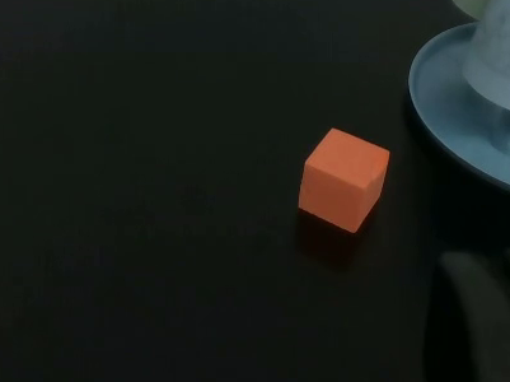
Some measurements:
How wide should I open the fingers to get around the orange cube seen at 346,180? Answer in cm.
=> I'd put it at 4.8 cm.
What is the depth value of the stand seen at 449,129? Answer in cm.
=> About 50.3 cm.
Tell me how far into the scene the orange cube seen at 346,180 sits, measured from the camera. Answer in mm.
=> The orange cube seen at 346,180 sits about 424 mm away.
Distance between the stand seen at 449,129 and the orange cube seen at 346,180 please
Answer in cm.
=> They're about 11.7 cm apart.
